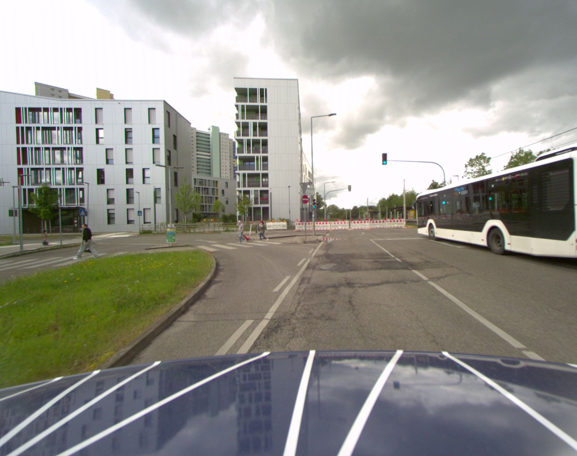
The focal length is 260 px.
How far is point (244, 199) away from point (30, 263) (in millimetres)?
27824

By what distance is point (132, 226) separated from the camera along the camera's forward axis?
1503 inches

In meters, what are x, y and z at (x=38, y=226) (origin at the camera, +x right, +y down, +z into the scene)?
(-34.57, -0.25, 38.93)

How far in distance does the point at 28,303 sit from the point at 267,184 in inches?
1531

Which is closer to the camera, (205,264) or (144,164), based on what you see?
(205,264)

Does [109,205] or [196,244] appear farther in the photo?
[109,205]

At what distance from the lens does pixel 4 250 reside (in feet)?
64.1

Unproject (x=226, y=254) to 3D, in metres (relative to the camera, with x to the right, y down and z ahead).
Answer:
(-3.15, 1.34, 13.37)

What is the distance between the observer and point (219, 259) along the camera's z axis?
12.0m

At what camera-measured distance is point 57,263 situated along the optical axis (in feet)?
44.5

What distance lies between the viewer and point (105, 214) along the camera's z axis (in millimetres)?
38297

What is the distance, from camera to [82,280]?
22.6ft

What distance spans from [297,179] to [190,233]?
1938cm

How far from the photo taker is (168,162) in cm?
3918

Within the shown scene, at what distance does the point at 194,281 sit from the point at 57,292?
2706 millimetres

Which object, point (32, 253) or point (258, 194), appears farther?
point (258, 194)

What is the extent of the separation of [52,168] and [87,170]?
4.98m

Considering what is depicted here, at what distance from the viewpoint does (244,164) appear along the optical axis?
45371 millimetres

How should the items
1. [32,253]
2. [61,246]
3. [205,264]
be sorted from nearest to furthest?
[205,264], [32,253], [61,246]

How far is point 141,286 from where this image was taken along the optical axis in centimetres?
630

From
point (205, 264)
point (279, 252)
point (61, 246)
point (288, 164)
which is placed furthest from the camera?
point (288, 164)

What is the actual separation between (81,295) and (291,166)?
3927 cm

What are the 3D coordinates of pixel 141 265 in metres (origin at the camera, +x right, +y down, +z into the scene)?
(-5.16, 1.29, 9.56)
